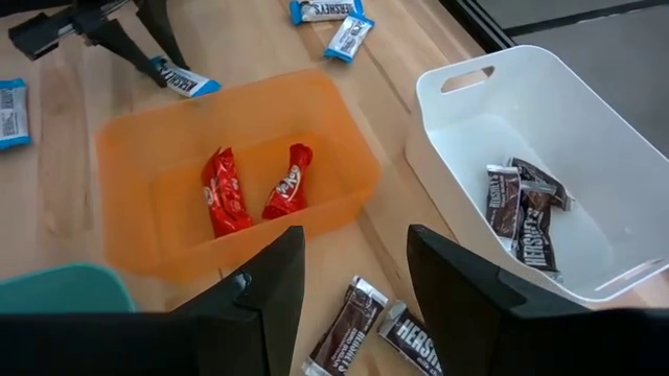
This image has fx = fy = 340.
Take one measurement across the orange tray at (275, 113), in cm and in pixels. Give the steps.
Real span ≈ 18.3 cm
Edges: (102, 212), (365, 143)
Span in the image = √((365 − 102)² + (212 − 143)²) = 272 px
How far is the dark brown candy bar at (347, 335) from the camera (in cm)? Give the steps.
Real span ≈ 2.4 cm
Edges: (331, 325), (361, 343)
Span in the image = √((361 − 331)² + (343 − 325)²) = 35 px
Depth = focal length × real span ÷ span in the image = 340 × 2.4 ÷ 35 = 23.3 cm
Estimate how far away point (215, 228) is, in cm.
26.5
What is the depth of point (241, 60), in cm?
38.6
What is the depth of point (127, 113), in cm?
34.0
